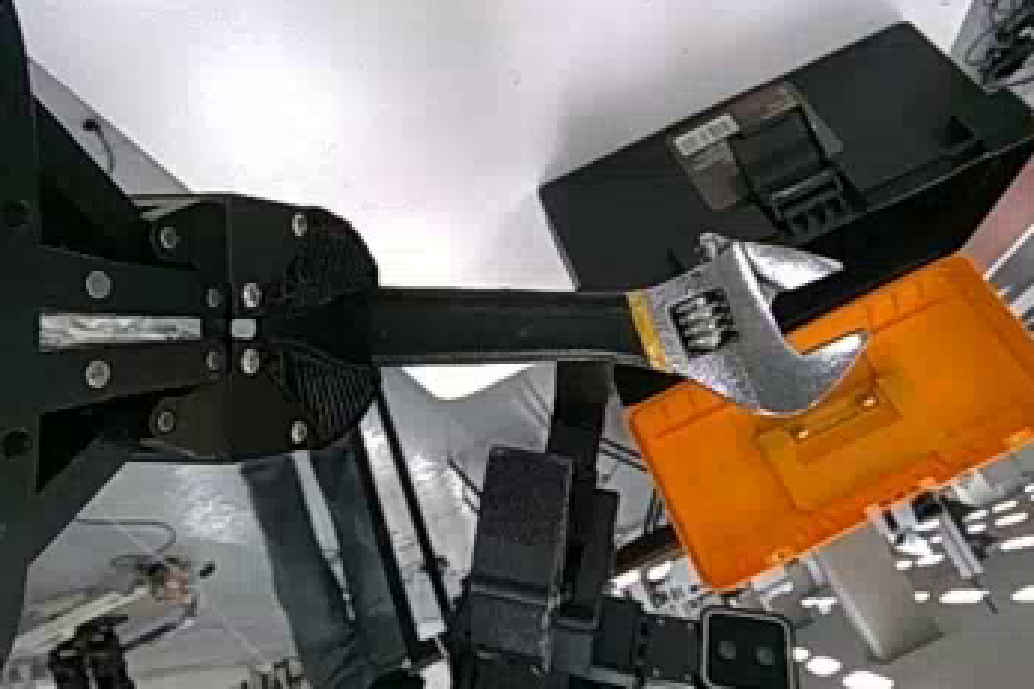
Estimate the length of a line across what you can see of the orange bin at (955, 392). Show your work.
Actual size ≈ 36.1 cm
Edge pixels: (667, 504), (1025, 333)
Apparent size = sqrt((1025 - 667)^2 + (504 - 333)^2) = 397 px
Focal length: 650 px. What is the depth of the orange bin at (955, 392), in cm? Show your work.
Distance = focal length * actual size / apparent size = 650 * 36.1 / 397 = 59.1 cm
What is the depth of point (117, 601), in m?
2.57
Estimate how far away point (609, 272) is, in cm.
45.9
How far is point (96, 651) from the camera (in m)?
2.71
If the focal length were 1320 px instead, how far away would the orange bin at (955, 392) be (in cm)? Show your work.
Distance = focal length * actual size / apparent size = 1320 * 36.1 / 397 = 120.0 cm
